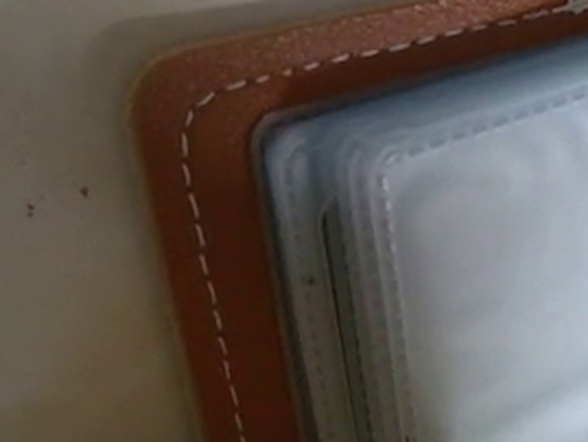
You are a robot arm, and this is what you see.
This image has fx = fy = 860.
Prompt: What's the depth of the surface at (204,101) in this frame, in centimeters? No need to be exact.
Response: Approx. 7 centimeters

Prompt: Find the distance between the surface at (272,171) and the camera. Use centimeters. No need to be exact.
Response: Approx. 8 centimeters

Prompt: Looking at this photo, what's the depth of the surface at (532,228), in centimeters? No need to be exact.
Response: Approx. 8 centimeters

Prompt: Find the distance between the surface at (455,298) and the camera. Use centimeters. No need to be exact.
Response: Approx. 8 centimeters

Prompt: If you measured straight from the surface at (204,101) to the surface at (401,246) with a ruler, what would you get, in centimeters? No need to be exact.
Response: Approx. 2 centimeters

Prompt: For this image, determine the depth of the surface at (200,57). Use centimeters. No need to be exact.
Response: Approx. 7 centimeters

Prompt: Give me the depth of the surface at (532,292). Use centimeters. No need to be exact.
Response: Approx. 8 centimeters

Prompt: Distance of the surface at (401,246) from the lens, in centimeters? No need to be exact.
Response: Approx. 8 centimeters

